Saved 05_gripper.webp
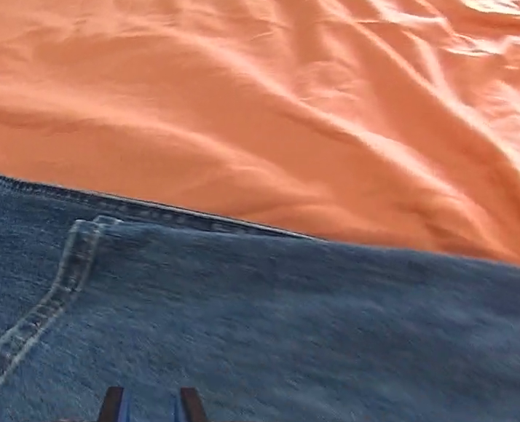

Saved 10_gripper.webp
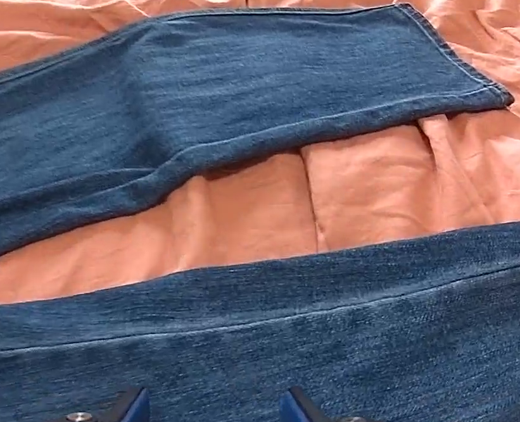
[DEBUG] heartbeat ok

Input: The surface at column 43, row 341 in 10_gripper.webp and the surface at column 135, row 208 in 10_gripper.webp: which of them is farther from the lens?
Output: surface at column 135, row 208 in 10_gripper.webp
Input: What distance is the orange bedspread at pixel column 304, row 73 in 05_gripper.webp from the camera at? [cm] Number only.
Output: 41.3
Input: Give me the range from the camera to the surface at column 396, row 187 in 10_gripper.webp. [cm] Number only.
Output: 27.1
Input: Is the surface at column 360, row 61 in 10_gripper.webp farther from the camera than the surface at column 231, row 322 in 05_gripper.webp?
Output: yes
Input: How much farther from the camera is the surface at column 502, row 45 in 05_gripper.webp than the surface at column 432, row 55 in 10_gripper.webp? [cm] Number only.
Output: 6.2
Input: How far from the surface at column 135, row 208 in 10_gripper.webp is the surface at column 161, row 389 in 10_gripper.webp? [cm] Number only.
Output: 11.2
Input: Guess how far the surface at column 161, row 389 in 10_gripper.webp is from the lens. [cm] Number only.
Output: 18.6
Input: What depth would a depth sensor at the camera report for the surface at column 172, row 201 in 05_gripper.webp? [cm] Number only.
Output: 33.2
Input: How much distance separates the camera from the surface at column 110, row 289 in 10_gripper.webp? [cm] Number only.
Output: 21.8
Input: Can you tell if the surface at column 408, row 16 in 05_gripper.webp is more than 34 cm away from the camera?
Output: yes
